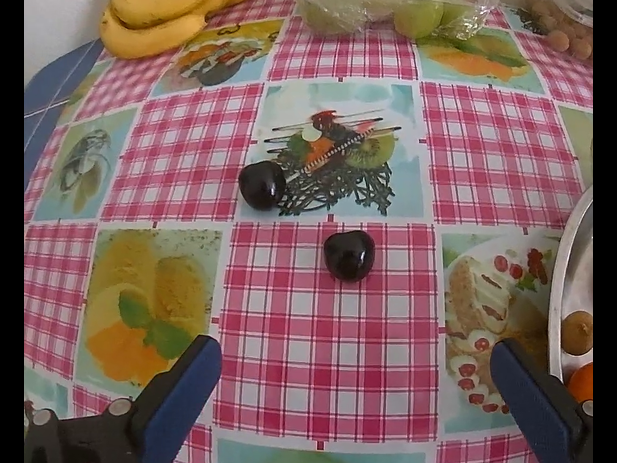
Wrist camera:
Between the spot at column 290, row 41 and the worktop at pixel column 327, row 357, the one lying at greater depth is the spot at column 290, row 41.
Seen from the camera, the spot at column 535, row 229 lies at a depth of 17.0 cm.
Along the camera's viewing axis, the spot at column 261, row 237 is 19.7 cm out.
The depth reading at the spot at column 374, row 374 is 15.6 cm.
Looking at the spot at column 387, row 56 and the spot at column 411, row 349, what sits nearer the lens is the spot at column 411, row 349.
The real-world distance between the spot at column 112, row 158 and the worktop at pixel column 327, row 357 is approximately 24.7 cm.
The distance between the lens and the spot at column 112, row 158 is 25.1 cm.
